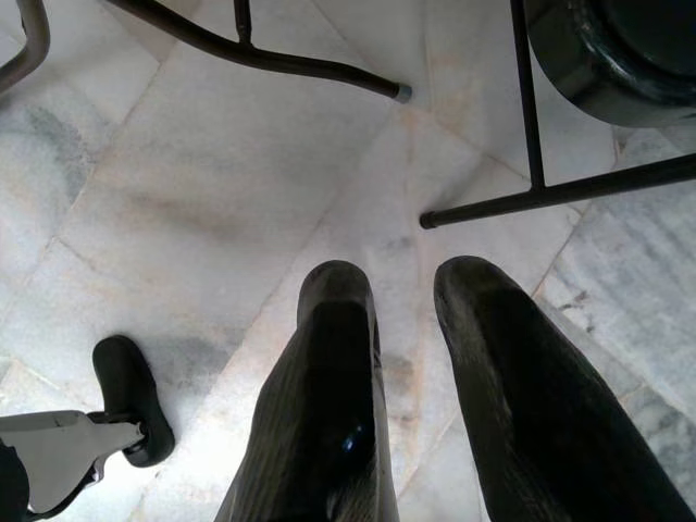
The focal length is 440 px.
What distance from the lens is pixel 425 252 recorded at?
0.66 m

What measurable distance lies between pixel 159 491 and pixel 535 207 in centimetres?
65.9

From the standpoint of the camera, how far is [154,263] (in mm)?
649

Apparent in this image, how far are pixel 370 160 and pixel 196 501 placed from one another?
0.57 meters

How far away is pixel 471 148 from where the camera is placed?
2.158 feet

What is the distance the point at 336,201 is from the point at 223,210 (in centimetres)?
16.7

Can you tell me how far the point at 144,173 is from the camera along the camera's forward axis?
646 mm

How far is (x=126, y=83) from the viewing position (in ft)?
2.11

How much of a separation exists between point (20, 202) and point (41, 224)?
1.78 inches

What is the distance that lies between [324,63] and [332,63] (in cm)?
1.2

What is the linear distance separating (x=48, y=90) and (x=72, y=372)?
417mm

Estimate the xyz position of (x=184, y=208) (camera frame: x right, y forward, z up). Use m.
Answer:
(-0.237, 0.648, 0.076)

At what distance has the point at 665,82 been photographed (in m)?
0.24

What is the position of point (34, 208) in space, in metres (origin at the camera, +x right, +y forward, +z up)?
(-0.458, 0.647, 0.077)

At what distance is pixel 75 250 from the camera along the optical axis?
648 mm

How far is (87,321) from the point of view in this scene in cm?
65.0

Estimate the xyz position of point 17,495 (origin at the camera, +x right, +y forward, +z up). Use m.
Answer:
(-0.260, 0.354, -0.188)

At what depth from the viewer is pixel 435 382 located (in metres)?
0.67
